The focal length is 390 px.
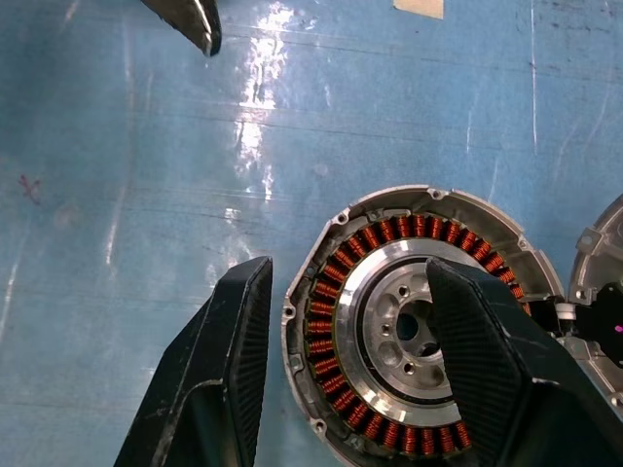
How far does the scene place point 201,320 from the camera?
0.071 meters

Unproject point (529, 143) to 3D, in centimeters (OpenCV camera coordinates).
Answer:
(11.2, -4.6, 19.2)

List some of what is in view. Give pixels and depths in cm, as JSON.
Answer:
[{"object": "spoked rotor", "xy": [394, 326], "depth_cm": 13.3}]

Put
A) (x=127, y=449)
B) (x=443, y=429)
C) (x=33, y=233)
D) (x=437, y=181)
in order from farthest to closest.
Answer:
(x=437, y=181)
(x=33, y=233)
(x=443, y=429)
(x=127, y=449)

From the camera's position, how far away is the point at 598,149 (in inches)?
7.71

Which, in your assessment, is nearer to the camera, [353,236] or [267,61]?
[353,236]

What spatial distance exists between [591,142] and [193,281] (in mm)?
209

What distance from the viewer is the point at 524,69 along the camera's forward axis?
20.0 cm

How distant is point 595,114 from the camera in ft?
0.655

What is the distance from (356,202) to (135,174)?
0.325 feet

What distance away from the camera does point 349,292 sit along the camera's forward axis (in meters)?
0.135

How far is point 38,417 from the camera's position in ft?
0.478

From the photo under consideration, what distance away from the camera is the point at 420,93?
0.191 m

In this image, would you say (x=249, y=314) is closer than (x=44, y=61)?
Yes

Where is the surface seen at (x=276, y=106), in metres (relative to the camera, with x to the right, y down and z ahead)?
(-0.014, -0.061, 0.180)

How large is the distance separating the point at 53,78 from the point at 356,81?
140 millimetres

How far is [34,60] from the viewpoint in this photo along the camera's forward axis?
173 mm

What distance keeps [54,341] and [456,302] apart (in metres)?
0.151
